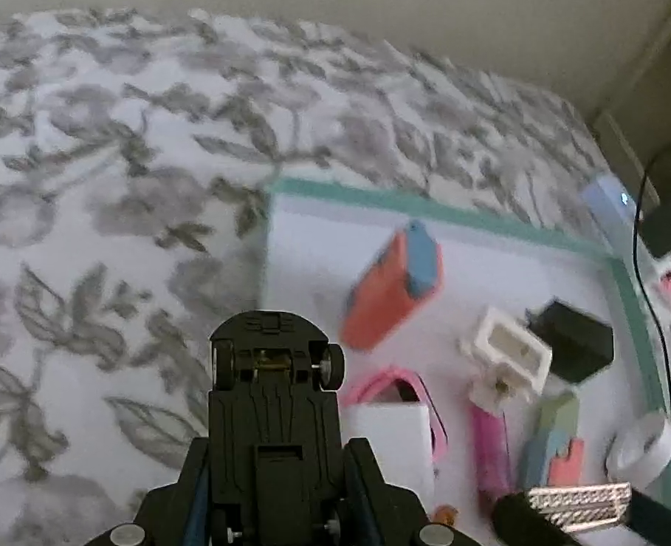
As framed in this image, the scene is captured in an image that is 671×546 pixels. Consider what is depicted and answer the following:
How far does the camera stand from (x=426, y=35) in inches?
20.00

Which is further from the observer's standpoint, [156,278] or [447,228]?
[447,228]

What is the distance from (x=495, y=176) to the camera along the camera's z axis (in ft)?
1.22

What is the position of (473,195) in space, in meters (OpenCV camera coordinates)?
(0.112, -0.064, 0.353)

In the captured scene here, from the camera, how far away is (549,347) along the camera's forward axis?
26.0cm

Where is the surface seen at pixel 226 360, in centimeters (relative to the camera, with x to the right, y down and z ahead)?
(-2.8, 2.2, 11.2)

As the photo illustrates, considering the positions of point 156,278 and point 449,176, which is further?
point 449,176

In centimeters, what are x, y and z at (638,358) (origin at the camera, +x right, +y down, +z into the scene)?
(24.2, 5.7, 29.7)

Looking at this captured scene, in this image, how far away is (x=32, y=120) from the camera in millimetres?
276

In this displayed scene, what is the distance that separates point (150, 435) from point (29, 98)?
0.29 metres

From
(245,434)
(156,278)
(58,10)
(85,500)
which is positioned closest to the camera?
(245,434)

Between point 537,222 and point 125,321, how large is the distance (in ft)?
1.07

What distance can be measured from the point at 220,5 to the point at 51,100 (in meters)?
0.25

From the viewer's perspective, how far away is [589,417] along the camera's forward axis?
269mm

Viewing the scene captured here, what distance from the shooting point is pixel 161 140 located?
29.1 cm

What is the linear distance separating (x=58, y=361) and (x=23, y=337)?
0.03m

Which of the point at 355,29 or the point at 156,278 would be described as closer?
the point at 156,278

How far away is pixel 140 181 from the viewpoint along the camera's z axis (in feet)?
0.89

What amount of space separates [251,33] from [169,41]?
0.08 m

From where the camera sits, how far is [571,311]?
0.26 m

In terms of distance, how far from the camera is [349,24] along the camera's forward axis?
1.614 feet

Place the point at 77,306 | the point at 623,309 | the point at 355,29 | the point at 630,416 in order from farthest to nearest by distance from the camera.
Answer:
the point at 355,29 → the point at 623,309 → the point at 630,416 → the point at 77,306

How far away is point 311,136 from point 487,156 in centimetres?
16.1
